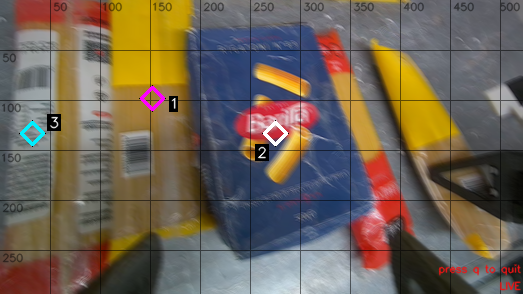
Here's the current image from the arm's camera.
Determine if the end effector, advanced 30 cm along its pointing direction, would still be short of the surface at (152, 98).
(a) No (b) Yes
a

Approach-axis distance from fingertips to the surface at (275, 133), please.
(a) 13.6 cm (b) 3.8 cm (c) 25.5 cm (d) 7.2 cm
a

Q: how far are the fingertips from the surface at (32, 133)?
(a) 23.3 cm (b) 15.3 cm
a

